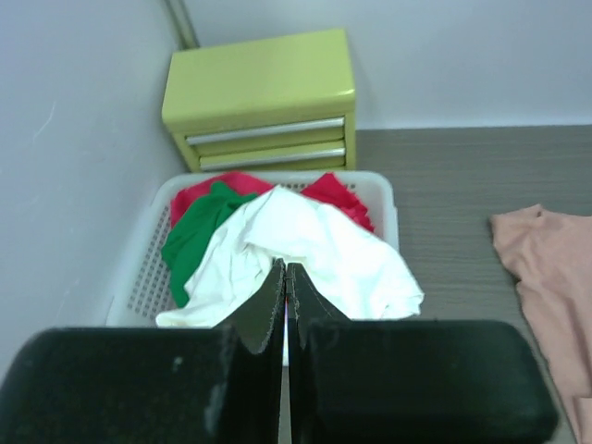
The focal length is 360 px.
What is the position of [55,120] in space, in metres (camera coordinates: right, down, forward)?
(-0.245, -0.105, 0.364)

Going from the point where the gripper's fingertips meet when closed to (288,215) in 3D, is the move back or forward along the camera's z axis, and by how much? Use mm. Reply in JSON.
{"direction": "forward", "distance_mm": 268}

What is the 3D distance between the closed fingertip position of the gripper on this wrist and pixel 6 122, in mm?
319

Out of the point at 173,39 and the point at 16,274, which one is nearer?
the point at 16,274

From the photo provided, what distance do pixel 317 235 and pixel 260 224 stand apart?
0.216 ft

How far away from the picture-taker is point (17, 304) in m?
0.33

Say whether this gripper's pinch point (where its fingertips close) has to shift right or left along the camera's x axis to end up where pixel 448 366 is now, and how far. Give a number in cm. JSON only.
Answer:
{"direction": "right", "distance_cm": 1.7}

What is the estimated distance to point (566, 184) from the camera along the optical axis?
57.5 centimetres

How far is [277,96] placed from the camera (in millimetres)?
497

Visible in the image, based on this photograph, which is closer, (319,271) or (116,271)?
(319,271)

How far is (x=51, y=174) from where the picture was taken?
0.36 metres

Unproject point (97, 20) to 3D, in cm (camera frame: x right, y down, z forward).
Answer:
(-23.2, -23.6, 41.7)

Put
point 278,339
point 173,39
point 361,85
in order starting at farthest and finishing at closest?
point 361,85 > point 173,39 > point 278,339

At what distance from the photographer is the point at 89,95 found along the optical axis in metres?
0.41

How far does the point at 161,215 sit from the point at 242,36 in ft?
1.06

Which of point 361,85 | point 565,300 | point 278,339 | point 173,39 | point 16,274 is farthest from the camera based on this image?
point 361,85

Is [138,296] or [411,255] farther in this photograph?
[411,255]

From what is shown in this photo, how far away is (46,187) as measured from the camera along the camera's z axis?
357 millimetres

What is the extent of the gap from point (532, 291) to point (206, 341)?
21.90 inches

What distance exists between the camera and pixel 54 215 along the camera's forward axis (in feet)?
1.21

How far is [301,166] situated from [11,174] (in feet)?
1.28

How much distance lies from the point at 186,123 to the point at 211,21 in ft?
0.64

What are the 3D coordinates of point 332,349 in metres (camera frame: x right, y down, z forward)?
(0.003, 0.012, 0.034)

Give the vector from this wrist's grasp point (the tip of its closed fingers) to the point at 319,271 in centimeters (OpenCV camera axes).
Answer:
(2.8, 3.3, 24.7)

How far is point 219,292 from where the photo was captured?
1.430 ft

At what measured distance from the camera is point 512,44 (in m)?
0.56

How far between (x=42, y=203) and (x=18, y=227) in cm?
3.4
